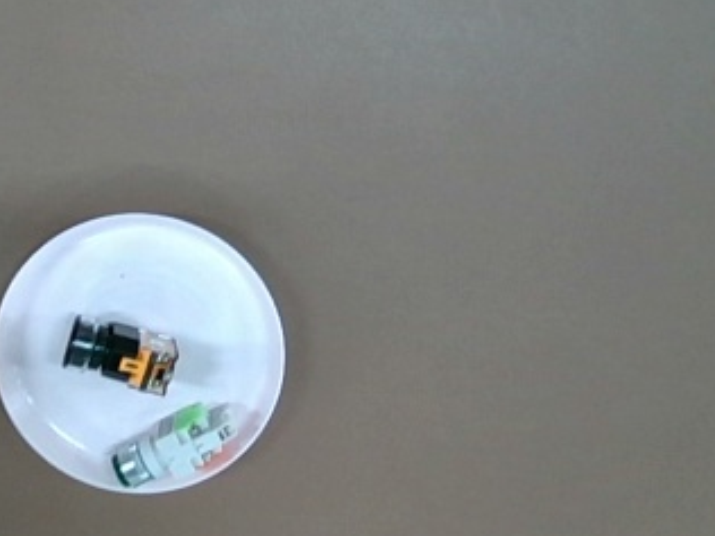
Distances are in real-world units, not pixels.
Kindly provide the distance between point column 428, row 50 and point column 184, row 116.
0.156 m

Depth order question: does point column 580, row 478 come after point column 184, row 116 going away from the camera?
Yes

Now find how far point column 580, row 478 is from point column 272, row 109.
0.327 m

